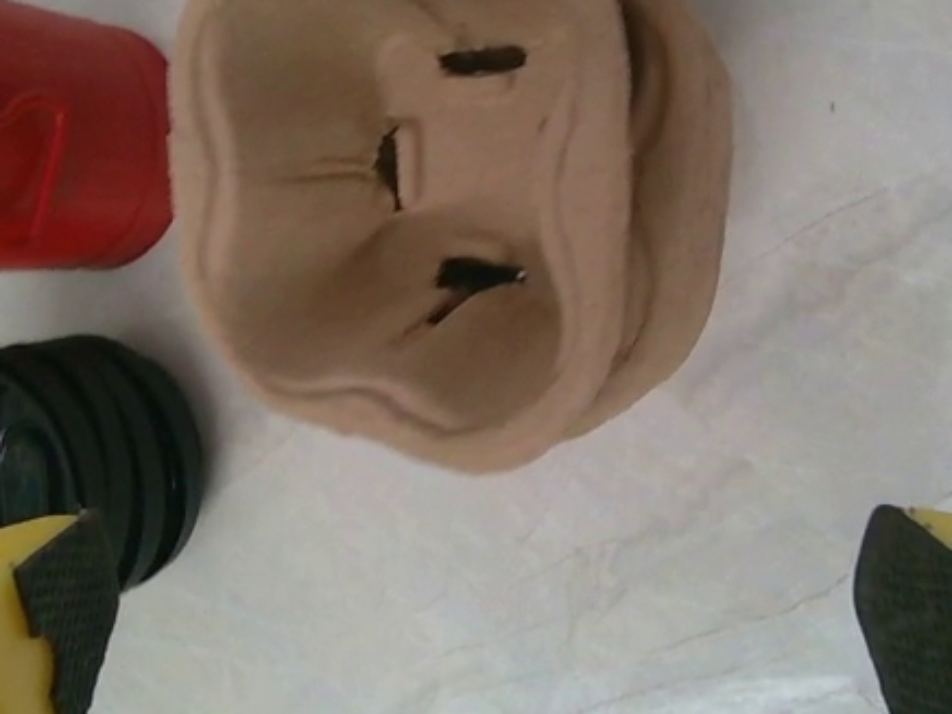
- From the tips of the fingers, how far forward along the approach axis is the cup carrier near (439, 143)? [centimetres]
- 12.3 centimetres
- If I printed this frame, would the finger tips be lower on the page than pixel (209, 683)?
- no
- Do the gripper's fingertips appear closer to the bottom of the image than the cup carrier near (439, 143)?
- yes
